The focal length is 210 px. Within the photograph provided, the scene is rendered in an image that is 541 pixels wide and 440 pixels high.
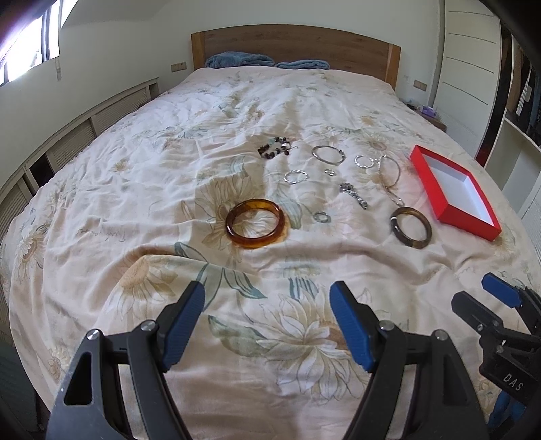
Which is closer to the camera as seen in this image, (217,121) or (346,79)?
(217,121)

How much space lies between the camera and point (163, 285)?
0.171 meters

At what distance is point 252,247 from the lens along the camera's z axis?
0.244m

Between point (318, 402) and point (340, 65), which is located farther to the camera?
point (340, 65)

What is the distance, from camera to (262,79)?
1.002 metres

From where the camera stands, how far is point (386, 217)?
0.279m

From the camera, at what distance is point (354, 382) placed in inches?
4.88

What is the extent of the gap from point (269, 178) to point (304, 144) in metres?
0.152

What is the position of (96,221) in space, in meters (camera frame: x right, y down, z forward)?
(-0.274, -0.009, 0.249)

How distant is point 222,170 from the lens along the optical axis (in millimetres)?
317

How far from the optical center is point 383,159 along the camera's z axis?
38.2cm

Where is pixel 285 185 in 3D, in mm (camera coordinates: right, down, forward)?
(28, -65, 320)

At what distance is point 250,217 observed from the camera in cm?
27.8

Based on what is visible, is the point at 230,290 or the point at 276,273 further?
the point at 276,273

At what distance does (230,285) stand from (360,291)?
13.1cm

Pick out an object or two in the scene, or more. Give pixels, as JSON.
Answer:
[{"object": "amber bangle", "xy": [255, 223]}]

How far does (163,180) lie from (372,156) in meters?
0.406

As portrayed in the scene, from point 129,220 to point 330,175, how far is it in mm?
335
